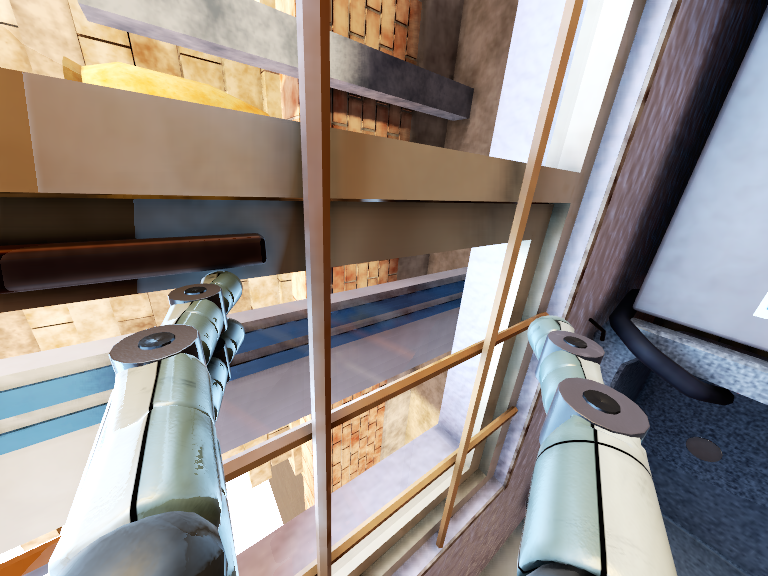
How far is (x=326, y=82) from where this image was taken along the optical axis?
0.104 metres

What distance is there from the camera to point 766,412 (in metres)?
0.498

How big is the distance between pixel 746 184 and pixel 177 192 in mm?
595

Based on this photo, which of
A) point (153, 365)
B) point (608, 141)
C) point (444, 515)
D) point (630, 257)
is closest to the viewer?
point (153, 365)

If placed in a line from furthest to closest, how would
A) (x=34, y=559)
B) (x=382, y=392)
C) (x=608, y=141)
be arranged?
1. (x=608, y=141)
2. (x=382, y=392)
3. (x=34, y=559)

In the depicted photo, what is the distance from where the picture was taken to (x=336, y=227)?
167mm

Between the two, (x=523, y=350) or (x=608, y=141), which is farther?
(x=523, y=350)

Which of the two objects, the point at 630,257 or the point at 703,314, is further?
the point at 630,257

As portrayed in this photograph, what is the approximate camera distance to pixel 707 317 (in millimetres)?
391

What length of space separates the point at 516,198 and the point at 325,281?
0.199m

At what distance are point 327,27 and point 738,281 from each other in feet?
1.851

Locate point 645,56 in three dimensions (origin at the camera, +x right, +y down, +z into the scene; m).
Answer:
(0.256, -0.226, 0.268)

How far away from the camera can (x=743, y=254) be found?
0.357 meters

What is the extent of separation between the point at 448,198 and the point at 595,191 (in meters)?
0.240

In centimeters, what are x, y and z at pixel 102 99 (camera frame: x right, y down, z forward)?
(-8.8, -5.9, 8.6)

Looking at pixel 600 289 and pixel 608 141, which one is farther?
pixel 600 289

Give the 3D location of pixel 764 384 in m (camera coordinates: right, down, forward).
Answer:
(0.487, 0.124, 0.351)

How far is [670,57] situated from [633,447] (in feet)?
1.446

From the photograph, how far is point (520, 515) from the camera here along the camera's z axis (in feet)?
2.412

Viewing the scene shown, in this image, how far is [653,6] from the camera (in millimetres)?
259

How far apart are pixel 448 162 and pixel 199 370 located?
0.178 metres

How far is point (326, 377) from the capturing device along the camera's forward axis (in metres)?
0.153

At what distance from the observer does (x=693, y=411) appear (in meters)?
0.573
